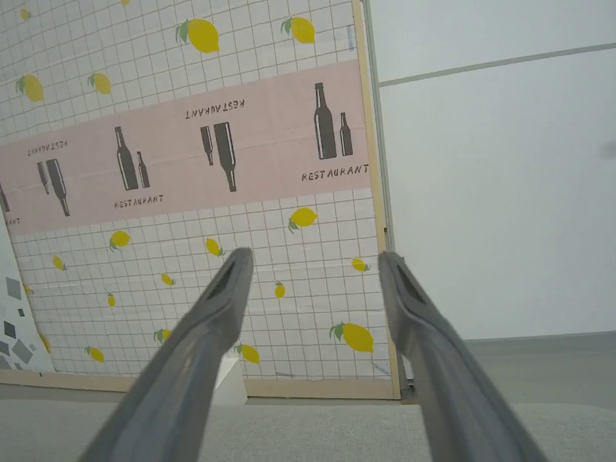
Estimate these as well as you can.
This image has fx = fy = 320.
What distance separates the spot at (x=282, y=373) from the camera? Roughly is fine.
About 0.87 m.
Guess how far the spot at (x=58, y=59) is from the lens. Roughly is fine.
The camera is 0.82 m from the spot at (x=58, y=59).
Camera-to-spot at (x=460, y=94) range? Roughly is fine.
Approximately 0.77 m.
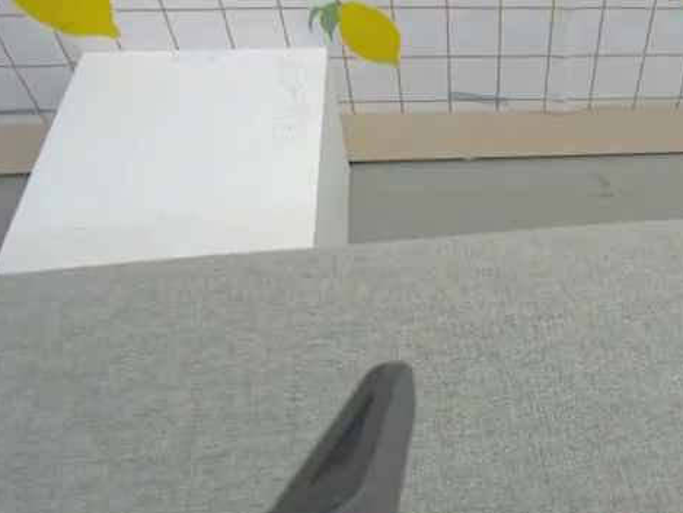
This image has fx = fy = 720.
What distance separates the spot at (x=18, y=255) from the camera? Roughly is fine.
About 0.53 m.
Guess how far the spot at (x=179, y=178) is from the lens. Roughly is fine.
The camera is 0.56 m from the spot at (x=179, y=178).
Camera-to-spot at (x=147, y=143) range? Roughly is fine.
Approximately 0.60 m.
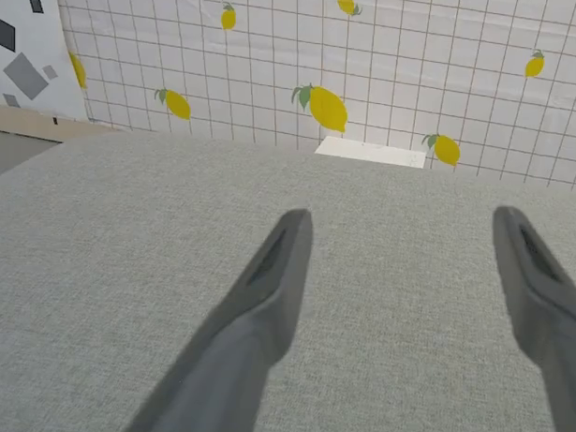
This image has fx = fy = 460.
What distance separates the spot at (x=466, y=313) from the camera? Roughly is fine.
About 0.26 m.
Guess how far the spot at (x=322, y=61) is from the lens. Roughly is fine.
The camera is 0.82 m from the spot at (x=322, y=61).
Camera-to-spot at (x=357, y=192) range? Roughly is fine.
Approximately 0.37 m.
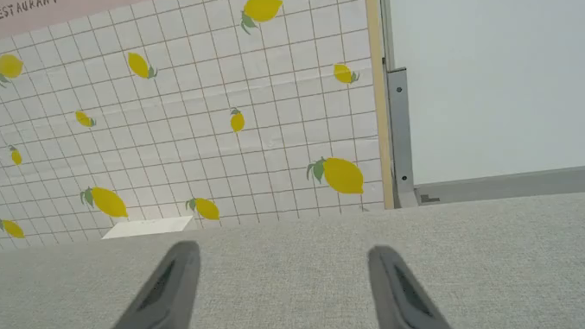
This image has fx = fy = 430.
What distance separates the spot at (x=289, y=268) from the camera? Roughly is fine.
About 0.35 m.
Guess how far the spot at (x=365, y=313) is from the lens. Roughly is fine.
The camera is 0.29 m from the spot at (x=365, y=313).
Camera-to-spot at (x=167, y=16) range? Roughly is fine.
Approximately 0.78 m.
